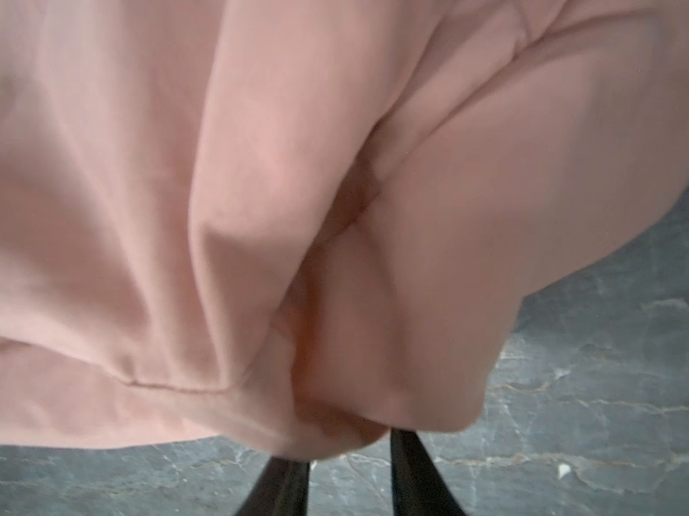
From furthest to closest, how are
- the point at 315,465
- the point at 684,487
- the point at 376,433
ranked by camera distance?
the point at 684,487, the point at 376,433, the point at 315,465

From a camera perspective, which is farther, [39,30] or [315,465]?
[39,30]

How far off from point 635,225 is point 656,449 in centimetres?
8.8

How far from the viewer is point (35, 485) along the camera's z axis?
25.3cm

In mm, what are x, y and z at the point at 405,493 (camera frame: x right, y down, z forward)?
(16, 57, 74)

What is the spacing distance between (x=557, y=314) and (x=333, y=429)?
0.310ft

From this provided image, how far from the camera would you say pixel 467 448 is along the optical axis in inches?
5.34

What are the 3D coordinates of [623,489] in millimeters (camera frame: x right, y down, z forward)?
(120, 93, 121)

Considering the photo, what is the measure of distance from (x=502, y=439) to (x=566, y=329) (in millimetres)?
57

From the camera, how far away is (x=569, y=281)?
0.354ft

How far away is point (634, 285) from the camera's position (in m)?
0.10

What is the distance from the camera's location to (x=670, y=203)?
0.10m

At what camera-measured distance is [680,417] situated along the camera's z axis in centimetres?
10.8

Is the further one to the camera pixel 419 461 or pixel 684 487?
pixel 684 487

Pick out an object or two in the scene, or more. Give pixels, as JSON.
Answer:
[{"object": "pink shorts", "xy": [268, 179]}]

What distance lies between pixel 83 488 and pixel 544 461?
324 mm

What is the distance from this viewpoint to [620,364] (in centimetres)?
11.0

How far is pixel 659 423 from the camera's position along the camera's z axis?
111 millimetres
